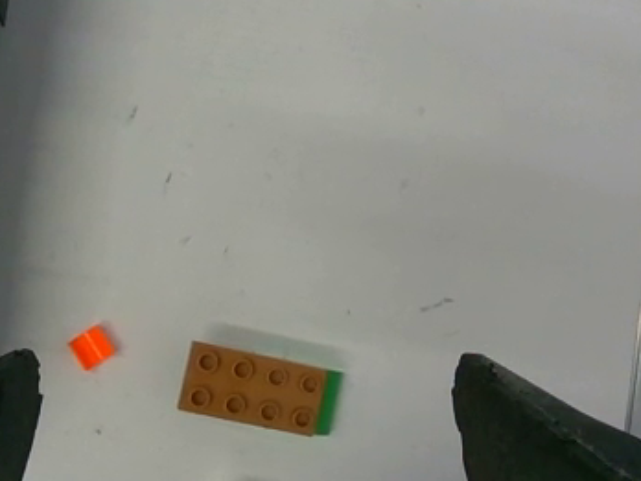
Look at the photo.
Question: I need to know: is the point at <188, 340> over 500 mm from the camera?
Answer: No

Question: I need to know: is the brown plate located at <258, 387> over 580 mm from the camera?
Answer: No

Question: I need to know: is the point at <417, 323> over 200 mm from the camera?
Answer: Yes

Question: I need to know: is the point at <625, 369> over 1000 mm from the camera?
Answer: No

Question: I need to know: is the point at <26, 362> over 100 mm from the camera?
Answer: Yes

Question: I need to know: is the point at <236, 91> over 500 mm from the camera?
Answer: No

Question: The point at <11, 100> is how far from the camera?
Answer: Around 332 mm

